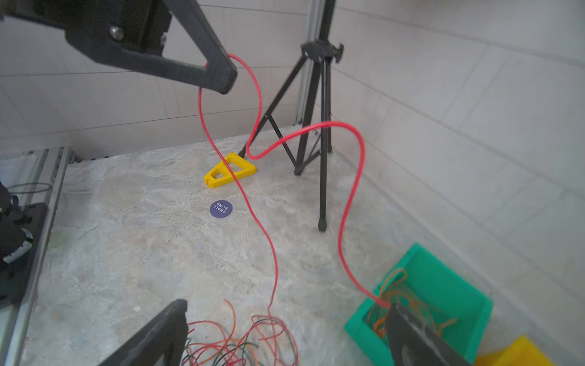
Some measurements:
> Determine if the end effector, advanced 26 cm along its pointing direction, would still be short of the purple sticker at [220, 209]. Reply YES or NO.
YES.
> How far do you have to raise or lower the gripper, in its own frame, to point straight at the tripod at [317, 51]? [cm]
Up 13.7 cm.
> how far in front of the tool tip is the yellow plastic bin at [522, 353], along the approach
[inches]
3.6 in.
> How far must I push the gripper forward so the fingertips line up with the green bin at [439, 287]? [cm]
18.4 cm.
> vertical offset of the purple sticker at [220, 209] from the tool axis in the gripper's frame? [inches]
Down 6.0 in.
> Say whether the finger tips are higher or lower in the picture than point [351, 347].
Higher.
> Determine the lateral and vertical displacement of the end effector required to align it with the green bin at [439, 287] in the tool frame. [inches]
Right 10.4 in; down 7.9 in.
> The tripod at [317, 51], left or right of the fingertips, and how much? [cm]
Right 5.8 cm.
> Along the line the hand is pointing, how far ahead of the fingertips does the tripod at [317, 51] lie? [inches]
14.5 in.
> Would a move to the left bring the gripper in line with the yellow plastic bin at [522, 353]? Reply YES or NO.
NO.
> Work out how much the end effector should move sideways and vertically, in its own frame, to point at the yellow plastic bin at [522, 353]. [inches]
Right 12.4 in; down 8.1 in.
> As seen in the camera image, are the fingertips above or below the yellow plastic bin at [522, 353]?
Above.
